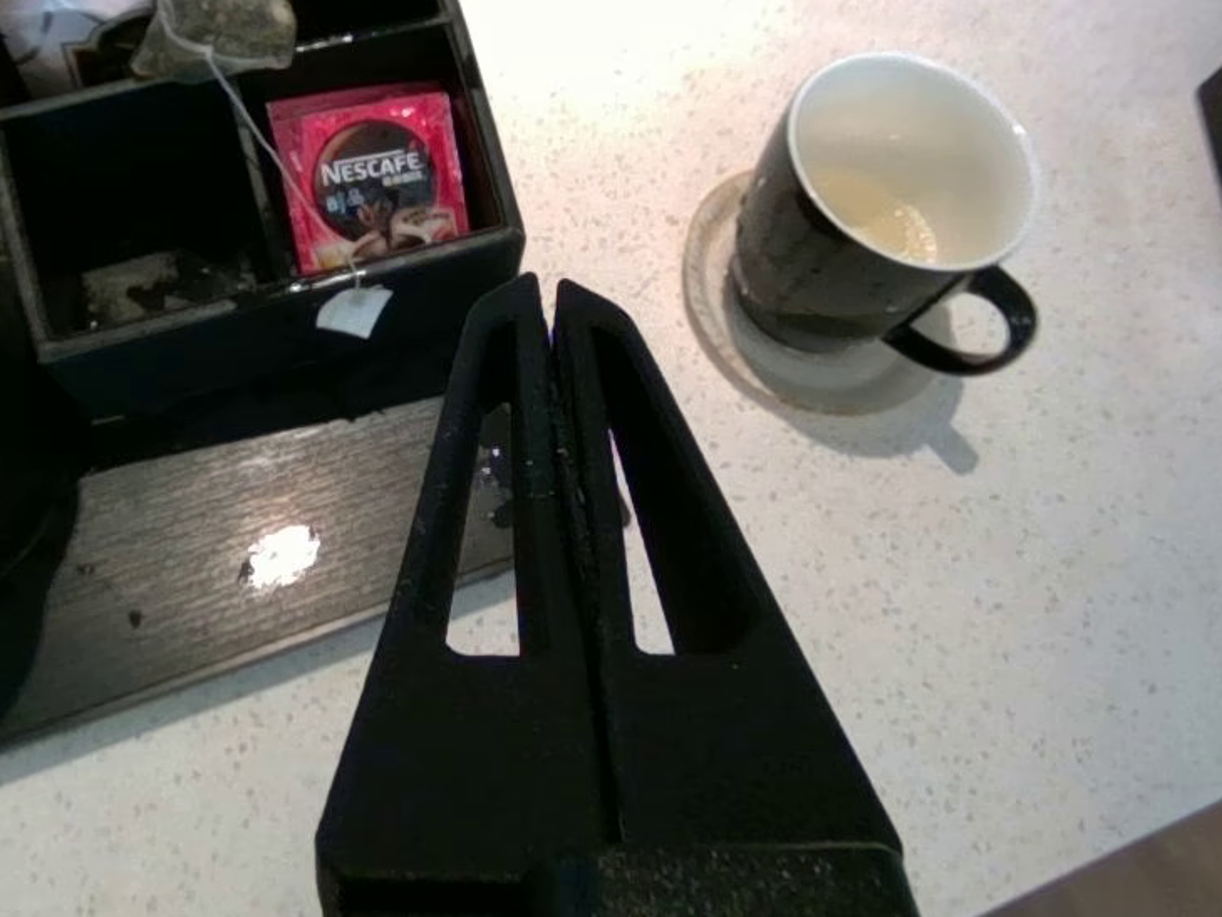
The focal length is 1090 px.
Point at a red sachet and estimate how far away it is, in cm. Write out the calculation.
Pixel: (369, 178)
Edge pixels: (285, 190), (456, 156)
Span in the image = sqrt((456 - 285)**2 + (190 - 156)**2) = 174 px
Actual span ~ 6.1 cm
Depth = focal length * actual span / span in the image = 1090 * 6.1 / 174 = 38.2 cm
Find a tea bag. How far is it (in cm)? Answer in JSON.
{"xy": [218, 17], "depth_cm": 34.2}
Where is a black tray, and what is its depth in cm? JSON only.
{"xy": [185, 595], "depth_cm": 37.8}
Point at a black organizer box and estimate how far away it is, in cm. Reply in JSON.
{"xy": [252, 309], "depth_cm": 34.8}
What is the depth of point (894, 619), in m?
0.409
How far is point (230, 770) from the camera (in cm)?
36.3
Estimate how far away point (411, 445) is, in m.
0.405
